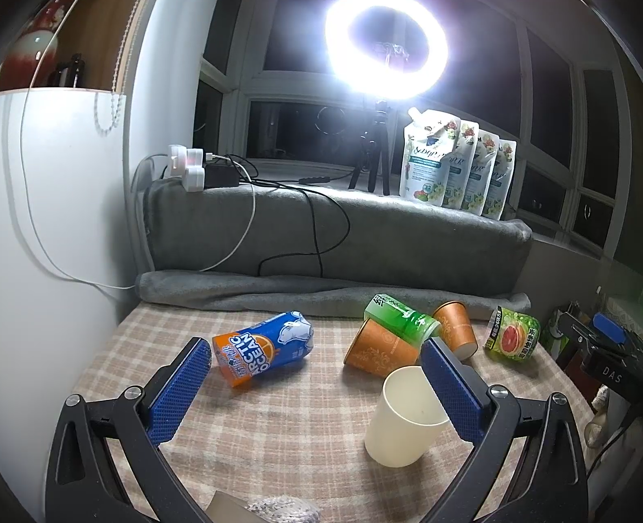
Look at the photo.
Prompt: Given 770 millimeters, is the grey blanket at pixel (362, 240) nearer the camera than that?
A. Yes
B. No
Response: A

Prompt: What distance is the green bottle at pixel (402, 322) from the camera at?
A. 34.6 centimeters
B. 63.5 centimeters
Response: A

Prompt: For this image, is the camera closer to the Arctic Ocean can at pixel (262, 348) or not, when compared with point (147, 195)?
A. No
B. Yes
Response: B

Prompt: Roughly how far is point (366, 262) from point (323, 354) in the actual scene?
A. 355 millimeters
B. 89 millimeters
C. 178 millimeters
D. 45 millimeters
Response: C

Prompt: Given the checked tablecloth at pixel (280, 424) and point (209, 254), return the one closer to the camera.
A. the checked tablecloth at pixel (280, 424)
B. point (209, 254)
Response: A

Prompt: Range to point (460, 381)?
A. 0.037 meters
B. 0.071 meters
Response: B

